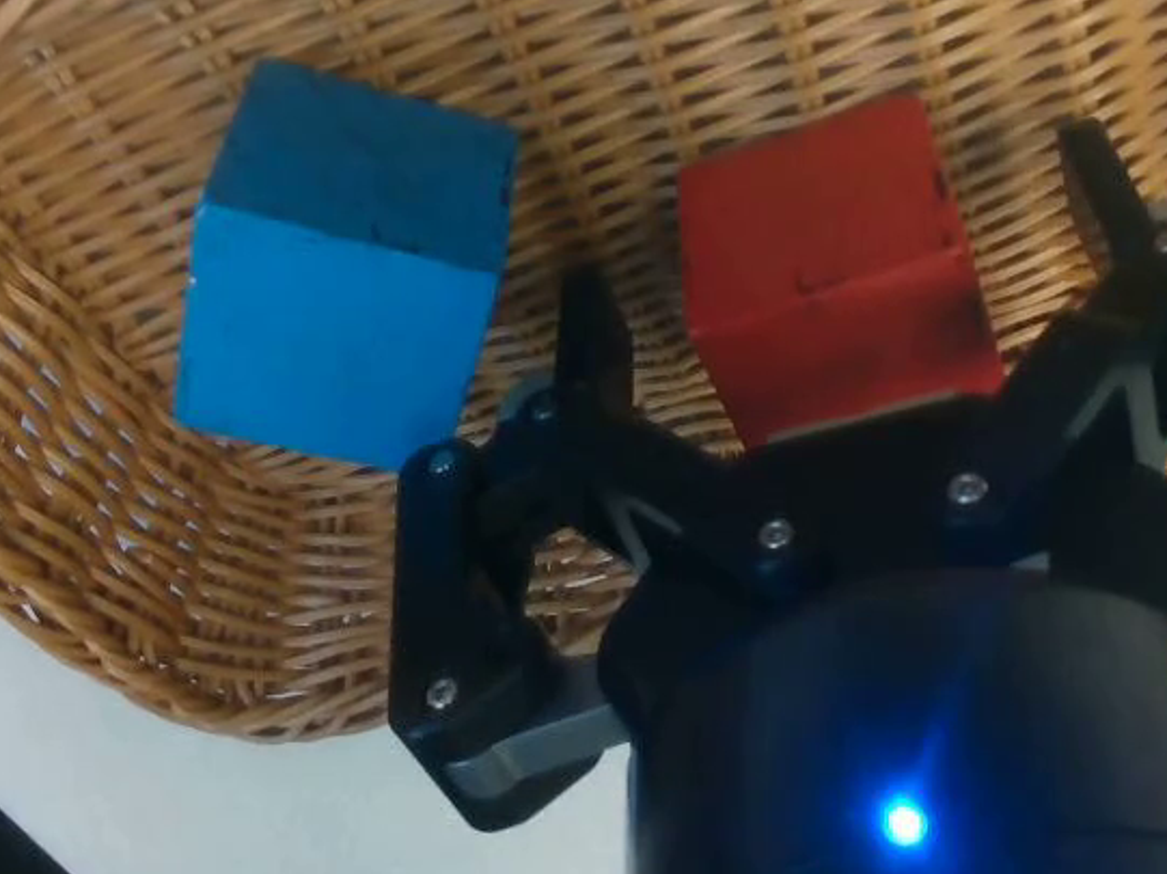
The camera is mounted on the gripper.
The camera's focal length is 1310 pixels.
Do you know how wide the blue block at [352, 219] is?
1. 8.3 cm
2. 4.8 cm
2

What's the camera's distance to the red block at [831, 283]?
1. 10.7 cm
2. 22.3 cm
2

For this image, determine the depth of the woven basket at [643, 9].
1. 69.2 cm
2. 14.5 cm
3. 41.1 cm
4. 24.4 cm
4

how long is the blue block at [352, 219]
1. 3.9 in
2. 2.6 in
2

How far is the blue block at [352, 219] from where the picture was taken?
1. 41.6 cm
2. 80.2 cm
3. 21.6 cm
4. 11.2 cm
3

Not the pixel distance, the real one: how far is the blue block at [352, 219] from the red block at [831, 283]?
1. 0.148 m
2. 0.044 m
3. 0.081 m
3

